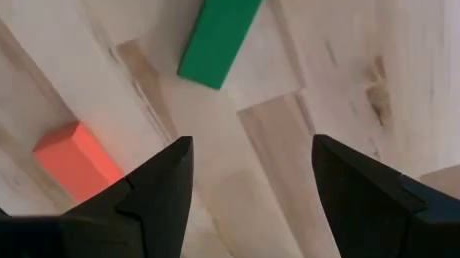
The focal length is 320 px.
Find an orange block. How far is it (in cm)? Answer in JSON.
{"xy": [77, 158], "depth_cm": 19.2}
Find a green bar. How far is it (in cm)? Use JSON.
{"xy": [230, 8], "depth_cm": 15.3}
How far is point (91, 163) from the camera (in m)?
0.194
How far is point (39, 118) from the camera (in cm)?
19.3
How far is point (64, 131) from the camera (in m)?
0.193
